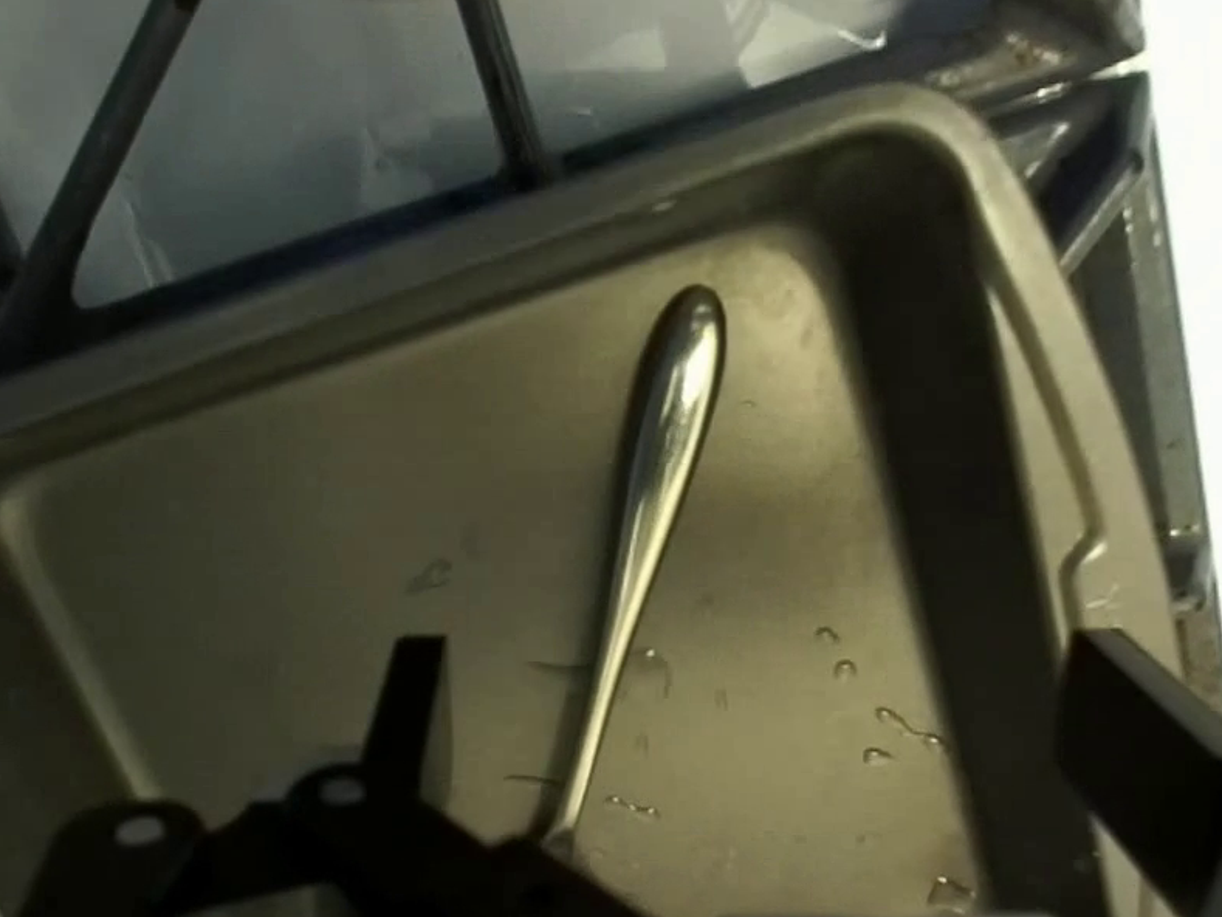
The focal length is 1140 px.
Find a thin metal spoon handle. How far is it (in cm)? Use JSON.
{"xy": [688, 341], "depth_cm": 22.8}
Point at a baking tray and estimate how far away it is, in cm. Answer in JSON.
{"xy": [96, 573], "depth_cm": 24.0}
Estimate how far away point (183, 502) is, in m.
0.237
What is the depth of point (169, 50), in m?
0.219
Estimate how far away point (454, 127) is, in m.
0.271
